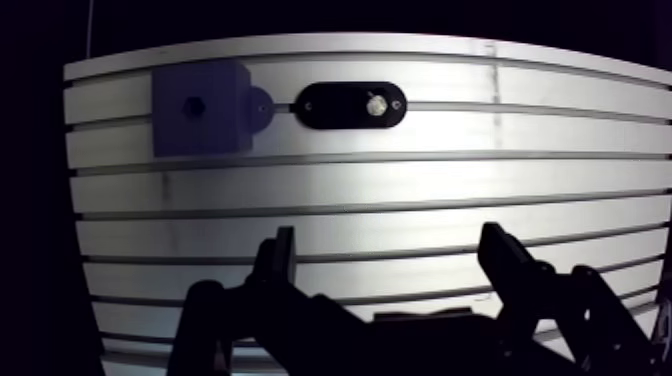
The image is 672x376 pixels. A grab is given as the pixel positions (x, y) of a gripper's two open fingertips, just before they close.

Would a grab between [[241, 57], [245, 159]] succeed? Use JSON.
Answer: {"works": true}

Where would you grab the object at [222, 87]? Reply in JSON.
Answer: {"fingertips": [[215, 161], [220, 60]]}

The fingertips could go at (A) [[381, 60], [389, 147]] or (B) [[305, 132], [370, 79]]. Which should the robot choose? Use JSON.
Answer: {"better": "A", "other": "finger_hits_object"}

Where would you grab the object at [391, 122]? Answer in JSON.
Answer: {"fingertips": [[350, 142], [353, 66]]}

